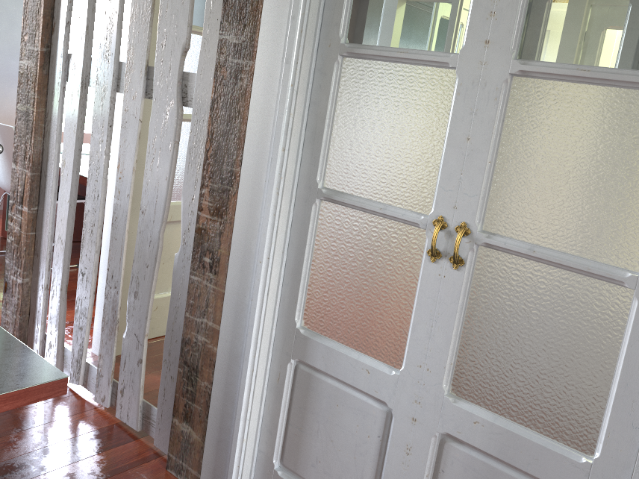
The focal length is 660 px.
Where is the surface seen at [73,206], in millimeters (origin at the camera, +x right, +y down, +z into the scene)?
(-1036, -140, 2766)

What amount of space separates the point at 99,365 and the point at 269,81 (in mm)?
1450

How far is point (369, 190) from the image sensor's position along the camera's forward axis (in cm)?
182

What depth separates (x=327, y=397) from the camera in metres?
1.97

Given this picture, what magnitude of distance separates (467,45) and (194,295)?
120cm

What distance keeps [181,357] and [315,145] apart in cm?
91

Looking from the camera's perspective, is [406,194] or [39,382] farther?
[406,194]

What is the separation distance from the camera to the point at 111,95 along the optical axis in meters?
2.52

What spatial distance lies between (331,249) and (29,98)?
67.4 inches

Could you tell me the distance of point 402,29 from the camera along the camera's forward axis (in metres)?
1.71

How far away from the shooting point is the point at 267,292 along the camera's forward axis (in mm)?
2008

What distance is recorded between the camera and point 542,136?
1.51 meters

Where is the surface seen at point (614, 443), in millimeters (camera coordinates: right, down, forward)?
(634, 437, 1452)

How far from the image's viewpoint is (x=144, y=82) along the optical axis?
239cm

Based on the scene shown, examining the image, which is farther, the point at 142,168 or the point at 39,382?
the point at 142,168

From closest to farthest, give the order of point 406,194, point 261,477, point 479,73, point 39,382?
point 39,382 < point 479,73 < point 406,194 < point 261,477

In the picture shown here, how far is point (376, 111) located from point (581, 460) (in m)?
0.98

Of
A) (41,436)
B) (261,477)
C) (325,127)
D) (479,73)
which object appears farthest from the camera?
(41,436)

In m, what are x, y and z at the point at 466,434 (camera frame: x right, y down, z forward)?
(0.36, 0.48, 1.68)

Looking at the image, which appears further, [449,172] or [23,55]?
[23,55]

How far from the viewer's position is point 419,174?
1.71m

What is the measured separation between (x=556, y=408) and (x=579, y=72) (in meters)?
0.76

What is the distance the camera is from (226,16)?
6.66 ft
